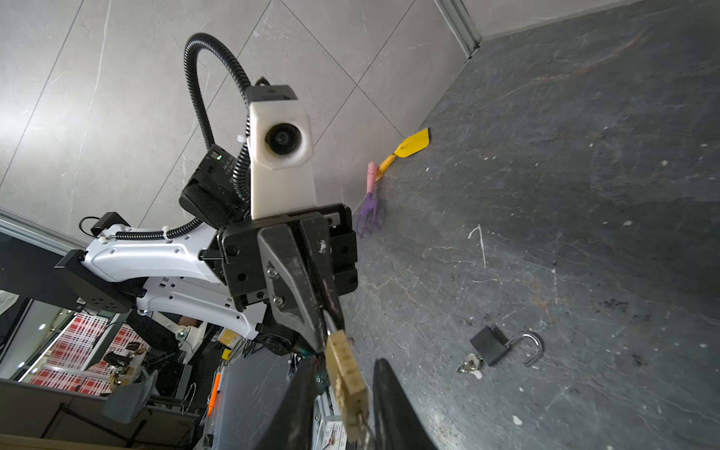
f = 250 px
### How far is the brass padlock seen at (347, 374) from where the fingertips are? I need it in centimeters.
It measures 0.3 cm.

